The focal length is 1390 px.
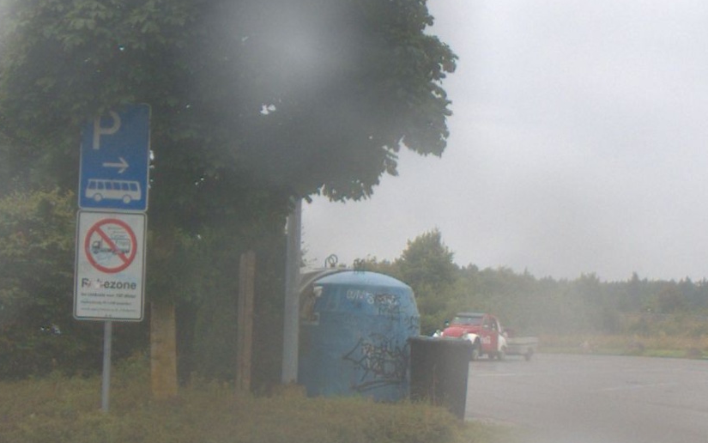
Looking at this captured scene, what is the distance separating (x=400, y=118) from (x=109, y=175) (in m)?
2.53

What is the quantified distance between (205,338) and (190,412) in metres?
5.03

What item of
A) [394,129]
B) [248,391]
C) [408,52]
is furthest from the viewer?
[248,391]

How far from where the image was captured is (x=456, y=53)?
41.1 ft

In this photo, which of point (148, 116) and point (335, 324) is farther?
point (335, 324)

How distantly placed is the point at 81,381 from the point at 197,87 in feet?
15.5

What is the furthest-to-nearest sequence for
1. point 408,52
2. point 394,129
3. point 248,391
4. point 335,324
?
point 335,324 > point 248,391 > point 394,129 > point 408,52

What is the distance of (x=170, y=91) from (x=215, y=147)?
0.66 meters

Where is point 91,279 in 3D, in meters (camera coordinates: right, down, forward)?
(-2.25, 0.47, 11.75)

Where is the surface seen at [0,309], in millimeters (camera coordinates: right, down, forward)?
(-4148, 979, 15989)

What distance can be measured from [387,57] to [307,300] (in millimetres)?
6573

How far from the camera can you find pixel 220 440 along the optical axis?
436 inches

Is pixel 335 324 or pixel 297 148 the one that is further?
pixel 335 324

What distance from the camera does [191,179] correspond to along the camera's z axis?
39.6 feet

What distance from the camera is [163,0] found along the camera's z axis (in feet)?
37.3

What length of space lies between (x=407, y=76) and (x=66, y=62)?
2.87 m

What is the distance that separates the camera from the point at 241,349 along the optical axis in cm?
1644

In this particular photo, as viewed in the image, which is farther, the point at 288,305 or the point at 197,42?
the point at 288,305

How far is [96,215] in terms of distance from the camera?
11.8 m

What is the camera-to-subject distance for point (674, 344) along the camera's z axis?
71.2 metres

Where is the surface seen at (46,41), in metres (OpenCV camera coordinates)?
(-2.56, -1.43, 11.47)

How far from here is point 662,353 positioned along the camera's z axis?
219 ft

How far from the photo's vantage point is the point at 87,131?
11.8 m
